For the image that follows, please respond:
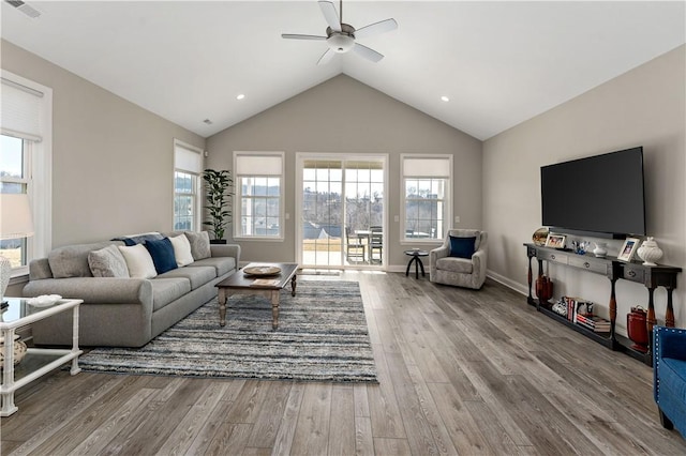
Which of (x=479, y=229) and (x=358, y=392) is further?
(x=479, y=229)

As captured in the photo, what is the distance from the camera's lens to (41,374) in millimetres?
2131

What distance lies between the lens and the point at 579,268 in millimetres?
3527

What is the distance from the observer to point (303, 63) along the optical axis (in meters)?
5.60

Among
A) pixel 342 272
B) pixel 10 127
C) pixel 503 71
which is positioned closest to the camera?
pixel 10 127

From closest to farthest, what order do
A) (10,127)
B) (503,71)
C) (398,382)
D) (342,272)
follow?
(398,382) < (10,127) < (503,71) < (342,272)

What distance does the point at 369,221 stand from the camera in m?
7.03

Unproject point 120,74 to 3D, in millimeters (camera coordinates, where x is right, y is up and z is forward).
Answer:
(-2681, 1854, 3943)

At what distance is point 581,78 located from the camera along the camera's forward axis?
3.69 meters

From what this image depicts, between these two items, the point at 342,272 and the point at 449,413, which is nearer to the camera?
the point at 449,413

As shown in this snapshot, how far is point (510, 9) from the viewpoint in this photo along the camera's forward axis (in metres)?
3.26

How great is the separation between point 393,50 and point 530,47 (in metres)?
1.97

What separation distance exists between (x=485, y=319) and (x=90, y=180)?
4.95m

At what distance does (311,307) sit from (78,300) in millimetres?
2374

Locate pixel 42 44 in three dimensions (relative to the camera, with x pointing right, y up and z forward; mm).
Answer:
(-2847, 1741, 3098)

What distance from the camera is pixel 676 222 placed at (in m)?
2.79

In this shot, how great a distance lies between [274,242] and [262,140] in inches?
85.1

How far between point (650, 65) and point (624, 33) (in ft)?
1.38

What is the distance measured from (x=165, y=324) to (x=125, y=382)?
907 millimetres

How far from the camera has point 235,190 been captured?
694 cm

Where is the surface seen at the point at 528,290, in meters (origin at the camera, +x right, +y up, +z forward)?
(2.65, -0.89, 4.66)

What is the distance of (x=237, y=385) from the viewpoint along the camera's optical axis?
2.36 meters

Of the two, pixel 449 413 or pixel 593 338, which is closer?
pixel 449 413
